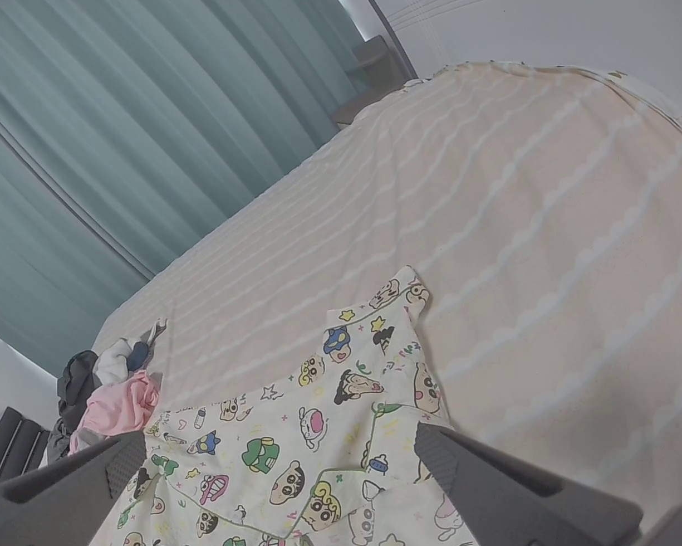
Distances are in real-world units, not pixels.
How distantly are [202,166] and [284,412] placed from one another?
1340mm

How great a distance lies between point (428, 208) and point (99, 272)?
1.84 metres

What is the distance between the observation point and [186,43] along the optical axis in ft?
3.20

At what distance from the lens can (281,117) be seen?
1302 mm

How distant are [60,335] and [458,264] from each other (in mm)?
2541

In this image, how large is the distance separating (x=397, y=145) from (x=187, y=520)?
30.02 inches

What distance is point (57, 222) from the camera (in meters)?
1.13

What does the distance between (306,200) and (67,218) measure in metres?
1.45

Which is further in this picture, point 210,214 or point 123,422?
point 210,214

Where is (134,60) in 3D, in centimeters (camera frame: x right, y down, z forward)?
(-87.8, -101.3, 92.3)

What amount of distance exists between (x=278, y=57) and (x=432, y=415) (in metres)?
1.53

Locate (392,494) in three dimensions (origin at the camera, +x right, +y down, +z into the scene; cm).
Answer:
(5.6, 19.5, 22.1)

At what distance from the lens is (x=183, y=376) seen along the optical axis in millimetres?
526

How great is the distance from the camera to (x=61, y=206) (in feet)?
3.59

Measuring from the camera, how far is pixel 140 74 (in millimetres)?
966

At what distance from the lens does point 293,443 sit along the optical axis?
1.015 feet

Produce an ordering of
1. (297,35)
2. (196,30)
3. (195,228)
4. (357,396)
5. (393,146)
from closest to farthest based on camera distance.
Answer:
(357,396)
(393,146)
(196,30)
(297,35)
(195,228)

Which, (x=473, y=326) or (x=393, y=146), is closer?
(x=473, y=326)

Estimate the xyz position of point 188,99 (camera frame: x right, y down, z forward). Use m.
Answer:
(-0.671, -0.835, 1.111)

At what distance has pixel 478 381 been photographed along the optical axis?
0.27m

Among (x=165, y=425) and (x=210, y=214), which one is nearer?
(x=165, y=425)

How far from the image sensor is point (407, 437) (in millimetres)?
239

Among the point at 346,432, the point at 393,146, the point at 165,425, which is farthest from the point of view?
the point at 393,146
